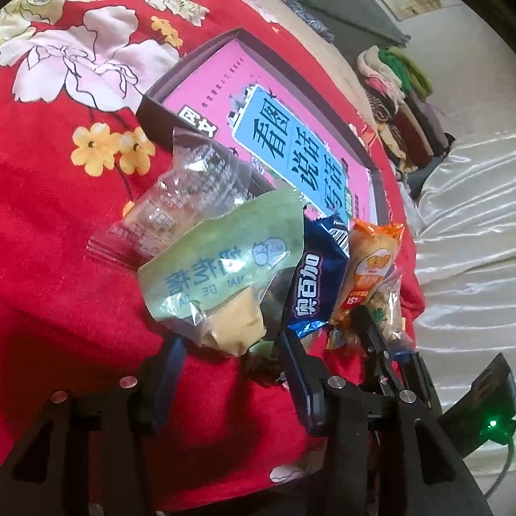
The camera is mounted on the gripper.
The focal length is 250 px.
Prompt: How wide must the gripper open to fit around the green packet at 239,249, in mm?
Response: 30

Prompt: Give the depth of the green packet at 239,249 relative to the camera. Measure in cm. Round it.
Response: 9

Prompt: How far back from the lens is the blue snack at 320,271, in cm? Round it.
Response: 12

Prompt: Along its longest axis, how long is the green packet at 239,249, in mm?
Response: 72

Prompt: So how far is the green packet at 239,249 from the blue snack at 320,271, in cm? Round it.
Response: 5

